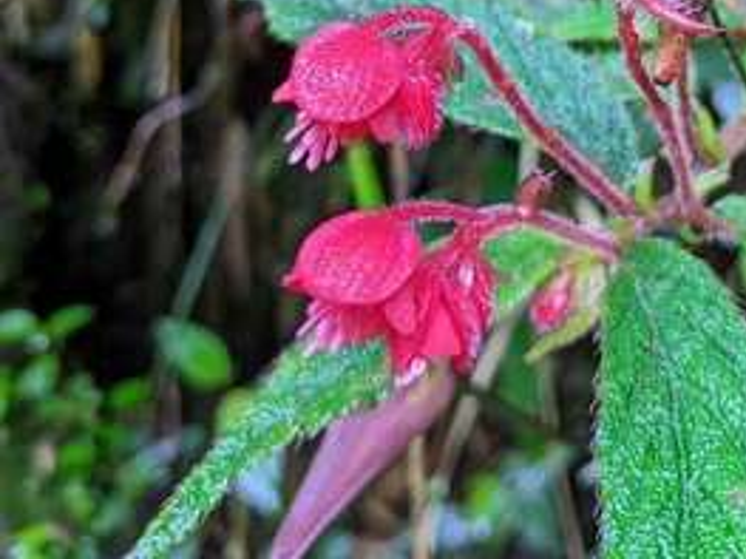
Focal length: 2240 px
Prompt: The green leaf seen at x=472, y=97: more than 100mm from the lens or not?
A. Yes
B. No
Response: A

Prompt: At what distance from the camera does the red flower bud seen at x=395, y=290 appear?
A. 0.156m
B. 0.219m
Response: B

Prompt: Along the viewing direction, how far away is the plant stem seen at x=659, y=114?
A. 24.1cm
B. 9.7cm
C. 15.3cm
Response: A

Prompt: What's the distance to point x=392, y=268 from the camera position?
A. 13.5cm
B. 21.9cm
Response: B

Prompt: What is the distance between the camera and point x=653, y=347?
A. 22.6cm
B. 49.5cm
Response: A

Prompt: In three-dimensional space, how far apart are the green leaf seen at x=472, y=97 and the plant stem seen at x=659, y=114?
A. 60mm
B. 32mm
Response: B

